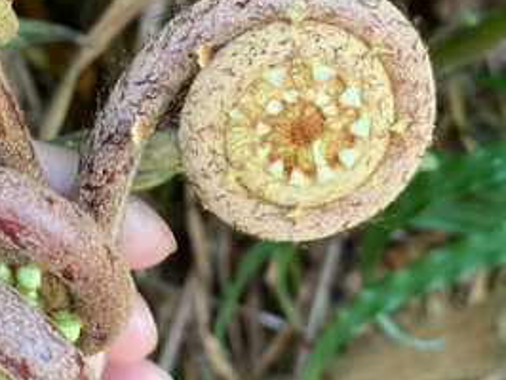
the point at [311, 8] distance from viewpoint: 24.0 cm
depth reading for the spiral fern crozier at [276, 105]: 24.2 cm
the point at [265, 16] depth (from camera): 24.4 cm
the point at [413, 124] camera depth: 24.6 cm
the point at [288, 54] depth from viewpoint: 24.1 cm
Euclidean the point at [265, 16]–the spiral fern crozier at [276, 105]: 1.7 cm
